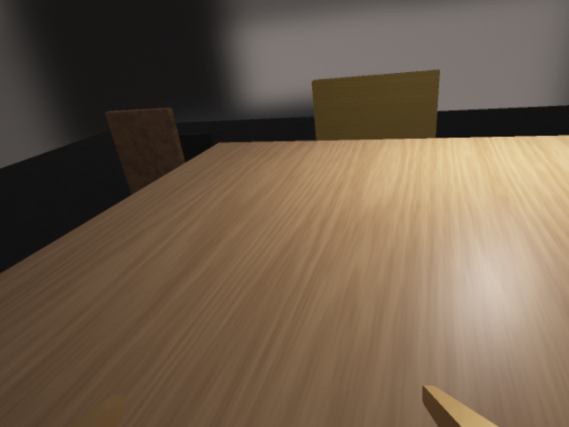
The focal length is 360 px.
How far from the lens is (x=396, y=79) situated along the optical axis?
5.403 ft

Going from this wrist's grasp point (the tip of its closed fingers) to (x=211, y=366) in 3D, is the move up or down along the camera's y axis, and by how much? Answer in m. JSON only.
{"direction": "down", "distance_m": 0.047}

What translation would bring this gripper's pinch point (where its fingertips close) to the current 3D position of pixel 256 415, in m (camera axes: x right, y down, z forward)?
(-0.014, 0.061, 0.098)

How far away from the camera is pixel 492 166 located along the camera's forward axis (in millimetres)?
502

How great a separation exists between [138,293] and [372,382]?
0.728 feet

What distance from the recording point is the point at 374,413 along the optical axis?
0.20m

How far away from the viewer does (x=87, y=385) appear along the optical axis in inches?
9.68

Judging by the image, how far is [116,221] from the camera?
0.48 metres

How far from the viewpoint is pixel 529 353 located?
0.747 ft

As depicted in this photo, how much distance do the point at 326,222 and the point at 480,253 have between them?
158 millimetres

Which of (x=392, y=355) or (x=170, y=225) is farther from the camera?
(x=170, y=225)

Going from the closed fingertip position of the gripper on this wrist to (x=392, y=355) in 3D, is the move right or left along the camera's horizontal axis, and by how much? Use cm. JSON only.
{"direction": "right", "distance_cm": 7.4}

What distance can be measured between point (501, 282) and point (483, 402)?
0.12 m

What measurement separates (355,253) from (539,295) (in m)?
0.15

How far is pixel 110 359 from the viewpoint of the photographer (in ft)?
0.87

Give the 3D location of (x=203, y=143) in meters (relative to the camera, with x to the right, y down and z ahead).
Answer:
(-0.588, -0.505, 2.610)

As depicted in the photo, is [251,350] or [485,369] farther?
[251,350]

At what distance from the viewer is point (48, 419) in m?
0.23

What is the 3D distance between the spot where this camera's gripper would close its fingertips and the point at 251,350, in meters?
0.15

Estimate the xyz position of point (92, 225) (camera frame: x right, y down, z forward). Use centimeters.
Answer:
(-25.8, 1.6, 48.3)

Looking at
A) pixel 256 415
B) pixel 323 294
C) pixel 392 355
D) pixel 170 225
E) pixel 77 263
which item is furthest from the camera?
pixel 170 225

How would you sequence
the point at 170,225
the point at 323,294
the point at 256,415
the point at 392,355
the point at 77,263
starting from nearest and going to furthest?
the point at 256,415 < the point at 392,355 < the point at 323,294 < the point at 77,263 < the point at 170,225

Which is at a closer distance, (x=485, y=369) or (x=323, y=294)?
(x=485, y=369)

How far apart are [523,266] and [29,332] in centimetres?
41.8

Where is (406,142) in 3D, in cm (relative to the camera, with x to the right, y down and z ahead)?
(21.9, -12.7, 64.6)

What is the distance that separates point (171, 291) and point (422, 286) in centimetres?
22.0

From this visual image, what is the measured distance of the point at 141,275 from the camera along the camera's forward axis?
1.182ft
